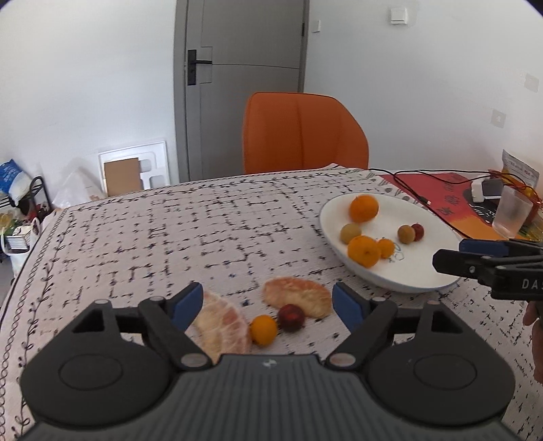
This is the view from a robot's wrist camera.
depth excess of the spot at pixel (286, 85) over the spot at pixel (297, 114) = 78 centimeters
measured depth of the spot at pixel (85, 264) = 25 centimeters
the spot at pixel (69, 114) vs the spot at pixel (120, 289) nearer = the spot at pixel (120, 289)
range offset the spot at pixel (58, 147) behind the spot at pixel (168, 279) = 91 centimeters
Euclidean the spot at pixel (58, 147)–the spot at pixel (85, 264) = 156 centimeters
